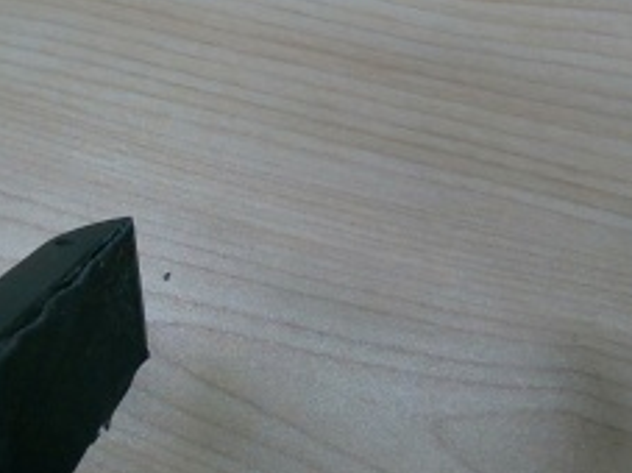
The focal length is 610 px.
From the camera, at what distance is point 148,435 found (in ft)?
0.373

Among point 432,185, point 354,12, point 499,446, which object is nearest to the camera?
point 499,446

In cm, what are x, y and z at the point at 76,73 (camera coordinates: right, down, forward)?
(-5.9, -4.0, 15.2)

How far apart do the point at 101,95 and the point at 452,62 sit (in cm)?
8.6

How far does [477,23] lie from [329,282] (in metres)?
0.079

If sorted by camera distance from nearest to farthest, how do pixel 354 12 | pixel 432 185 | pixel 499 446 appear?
pixel 499 446 < pixel 432 185 < pixel 354 12

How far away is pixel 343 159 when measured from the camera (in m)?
0.135

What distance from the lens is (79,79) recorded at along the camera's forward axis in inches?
5.94

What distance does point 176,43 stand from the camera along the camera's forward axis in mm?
154

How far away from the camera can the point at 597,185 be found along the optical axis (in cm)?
12.8

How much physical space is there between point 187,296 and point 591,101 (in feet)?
0.334

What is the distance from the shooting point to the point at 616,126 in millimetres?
134

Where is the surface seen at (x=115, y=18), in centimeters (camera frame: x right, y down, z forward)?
(-5.2, -5.7, 15.9)

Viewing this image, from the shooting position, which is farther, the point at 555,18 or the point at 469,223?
the point at 555,18

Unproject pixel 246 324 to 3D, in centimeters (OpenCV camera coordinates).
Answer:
(-1.3, 1.7, 12.1)

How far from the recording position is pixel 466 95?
141mm

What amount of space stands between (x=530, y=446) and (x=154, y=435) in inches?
2.66

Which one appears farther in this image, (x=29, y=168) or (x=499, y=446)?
(x=29, y=168)

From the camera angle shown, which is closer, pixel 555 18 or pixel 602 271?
pixel 602 271

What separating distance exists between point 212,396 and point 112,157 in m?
0.060

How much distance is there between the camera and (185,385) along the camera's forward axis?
117mm

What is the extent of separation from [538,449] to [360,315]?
0.040 meters

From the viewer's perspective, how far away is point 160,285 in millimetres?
126
